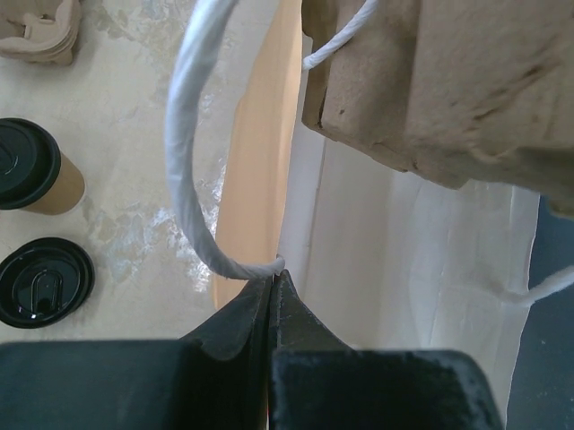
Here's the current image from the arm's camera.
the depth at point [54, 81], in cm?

about 44.6 cm

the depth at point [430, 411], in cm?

about 3.0 cm

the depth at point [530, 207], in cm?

about 46.2 cm

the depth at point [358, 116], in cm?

about 11.6 cm

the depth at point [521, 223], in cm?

about 45.5 cm

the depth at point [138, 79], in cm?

about 45.9 cm

